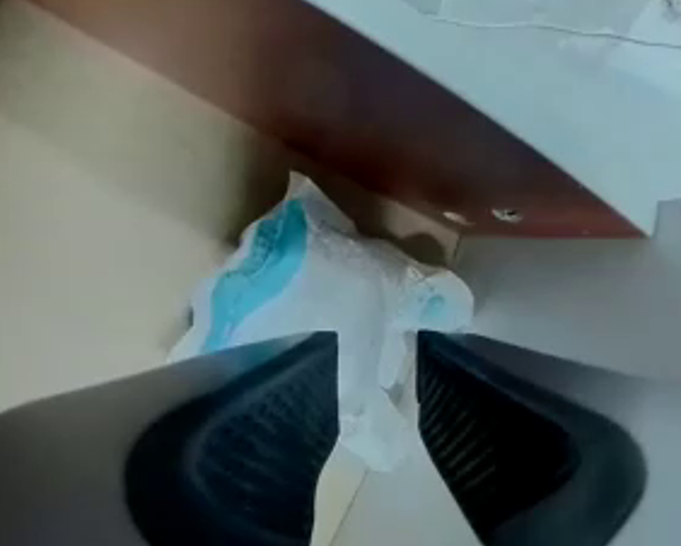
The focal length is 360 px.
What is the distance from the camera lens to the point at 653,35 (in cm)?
60.4

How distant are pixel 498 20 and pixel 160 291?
2.923ft

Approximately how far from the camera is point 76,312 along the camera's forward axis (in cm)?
16.5

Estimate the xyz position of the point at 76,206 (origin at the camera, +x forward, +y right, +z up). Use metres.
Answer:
(0.154, -0.125, 0.024)

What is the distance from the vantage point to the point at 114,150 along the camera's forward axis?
0.151 meters

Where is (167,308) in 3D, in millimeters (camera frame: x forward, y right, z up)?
(174, -82, -19)

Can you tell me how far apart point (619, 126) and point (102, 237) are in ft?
2.975

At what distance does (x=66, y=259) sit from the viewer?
158 millimetres

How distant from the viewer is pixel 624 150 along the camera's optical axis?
0.620 m

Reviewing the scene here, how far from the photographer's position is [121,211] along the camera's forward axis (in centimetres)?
15.9

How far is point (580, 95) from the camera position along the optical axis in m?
0.634

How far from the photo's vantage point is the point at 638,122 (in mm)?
615

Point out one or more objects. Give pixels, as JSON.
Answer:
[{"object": "open desk drawer", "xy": [6, 247]}]
